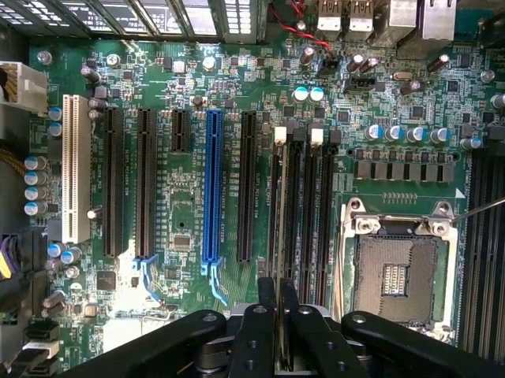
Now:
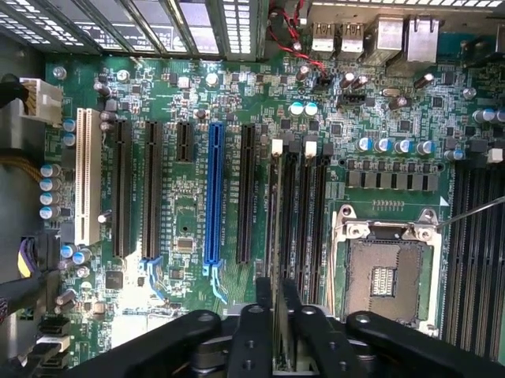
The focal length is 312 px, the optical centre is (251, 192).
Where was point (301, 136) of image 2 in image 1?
[305, 124]
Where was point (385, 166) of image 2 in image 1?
[396, 156]
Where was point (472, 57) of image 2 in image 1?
[490, 36]
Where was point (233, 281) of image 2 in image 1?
[234, 281]
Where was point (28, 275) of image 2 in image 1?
[8, 276]
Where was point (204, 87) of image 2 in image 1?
[201, 71]
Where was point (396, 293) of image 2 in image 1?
[409, 292]
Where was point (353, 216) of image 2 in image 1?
[363, 209]
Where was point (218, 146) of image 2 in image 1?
[217, 135]
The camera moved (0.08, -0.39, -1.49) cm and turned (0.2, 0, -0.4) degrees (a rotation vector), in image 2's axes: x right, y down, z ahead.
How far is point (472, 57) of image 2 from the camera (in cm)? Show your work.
In image 1: (490, 36)
Lens distortion: small
Without the rotation = (490, 36) rotated by (-0.2, 0, 0.4) degrees = (491, 39)
Disparity in x = 491 - 472 = 19 px
Pixels from centre = 491 - 251 = 240 px
Depth = (focal length × move right - pixels from centre × move ahead) / disparity = (312 × 0.08 - 240 × (-1.49)) / 19 = (24.96 - (-357.6)) / 19 = 382.56 / 19 = 20.1 cm
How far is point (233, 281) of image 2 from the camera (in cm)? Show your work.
In image 1: (234, 281)
Lens distortion: small
Without the rotation = (234, 281) rotated by (-0.2, 0, 0.4) degrees = (233, 282)
Disparity in y = 282 - 281 = 1 px, too small to triangulate
Depth by eye ≈ 21.1 cm
